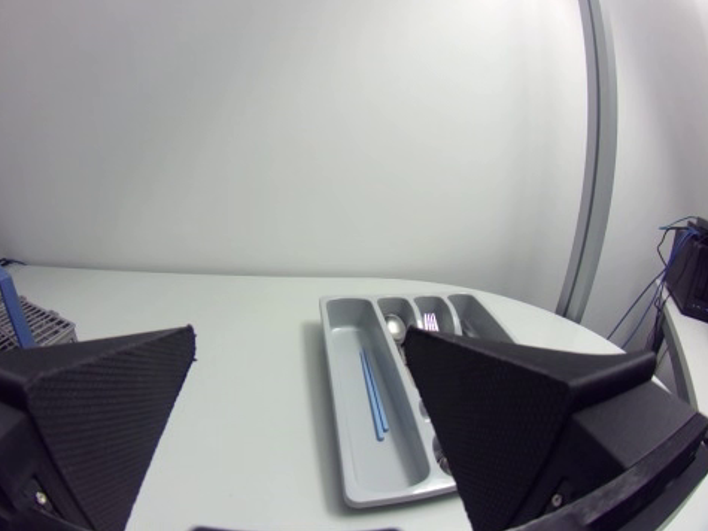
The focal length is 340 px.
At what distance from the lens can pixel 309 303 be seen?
2.163 feet

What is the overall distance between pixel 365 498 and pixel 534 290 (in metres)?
0.831

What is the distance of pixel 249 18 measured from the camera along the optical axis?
1.839 feet

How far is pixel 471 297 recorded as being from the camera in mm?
590

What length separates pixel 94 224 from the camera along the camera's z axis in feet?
2.224

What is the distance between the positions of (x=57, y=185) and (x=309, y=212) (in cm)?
69.3

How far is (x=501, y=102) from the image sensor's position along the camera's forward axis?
696mm

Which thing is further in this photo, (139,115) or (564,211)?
(564,211)

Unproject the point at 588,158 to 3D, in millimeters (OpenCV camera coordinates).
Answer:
(493, -205, 552)

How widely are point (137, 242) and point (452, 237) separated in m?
0.776

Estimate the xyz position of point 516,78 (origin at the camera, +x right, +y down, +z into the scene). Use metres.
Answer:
(0.420, -0.446, 0.676)

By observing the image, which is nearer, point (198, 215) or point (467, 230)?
point (198, 215)

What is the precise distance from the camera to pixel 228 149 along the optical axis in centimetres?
66.6

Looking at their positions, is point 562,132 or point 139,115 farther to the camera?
point 562,132

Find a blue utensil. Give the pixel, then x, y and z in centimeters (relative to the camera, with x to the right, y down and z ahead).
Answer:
(371, 393), at (2.7, 16.6, 42.2)

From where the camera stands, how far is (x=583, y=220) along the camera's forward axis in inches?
23.23

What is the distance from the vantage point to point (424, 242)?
800 millimetres

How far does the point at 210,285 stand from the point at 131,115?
445mm

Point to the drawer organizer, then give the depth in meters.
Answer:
[348, 460], 0.283 meters

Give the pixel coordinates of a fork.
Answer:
[428, 319]
